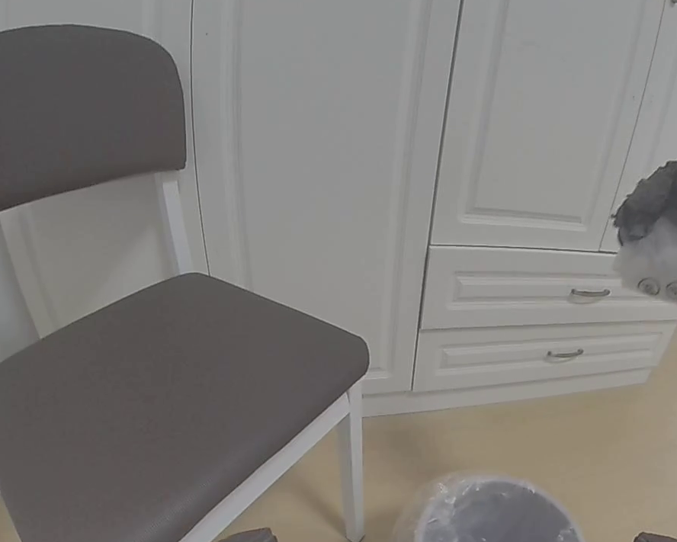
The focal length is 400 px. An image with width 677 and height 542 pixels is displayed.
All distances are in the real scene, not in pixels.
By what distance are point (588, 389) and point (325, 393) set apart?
3.066 feet

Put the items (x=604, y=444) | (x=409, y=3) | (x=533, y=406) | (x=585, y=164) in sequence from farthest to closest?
(x=533, y=406) > (x=604, y=444) > (x=585, y=164) > (x=409, y=3)

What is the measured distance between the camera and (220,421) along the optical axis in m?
0.348

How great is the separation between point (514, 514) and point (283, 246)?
1.916 feet

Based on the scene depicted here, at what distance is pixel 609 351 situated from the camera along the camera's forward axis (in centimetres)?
87.9

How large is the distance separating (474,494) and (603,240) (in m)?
0.621

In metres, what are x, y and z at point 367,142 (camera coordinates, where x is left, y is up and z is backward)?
(-0.041, 0.211, -0.654)

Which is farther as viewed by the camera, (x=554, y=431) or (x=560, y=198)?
(x=554, y=431)

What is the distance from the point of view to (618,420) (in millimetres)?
838

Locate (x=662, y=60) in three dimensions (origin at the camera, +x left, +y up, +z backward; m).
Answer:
(-0.595, 0.457, -0.578)

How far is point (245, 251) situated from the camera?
28.41 inches

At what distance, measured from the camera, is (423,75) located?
60.9 centimetres

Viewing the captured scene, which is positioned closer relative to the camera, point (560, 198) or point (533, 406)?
point (560, 198)

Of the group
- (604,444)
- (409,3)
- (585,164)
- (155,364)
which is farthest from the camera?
(604,444)

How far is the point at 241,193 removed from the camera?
2.225 feet

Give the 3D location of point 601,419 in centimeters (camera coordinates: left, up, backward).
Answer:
(-69.8, -38.9, -84.9)

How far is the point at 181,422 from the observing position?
1.140 ft

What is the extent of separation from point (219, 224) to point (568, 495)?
0.882m

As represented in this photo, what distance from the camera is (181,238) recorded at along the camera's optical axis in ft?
2.138

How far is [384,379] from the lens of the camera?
2.841ft

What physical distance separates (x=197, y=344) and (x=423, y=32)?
1.808 ft

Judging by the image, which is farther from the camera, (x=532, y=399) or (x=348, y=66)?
(x=532, y=399)

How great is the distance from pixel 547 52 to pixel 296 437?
2.319 feet
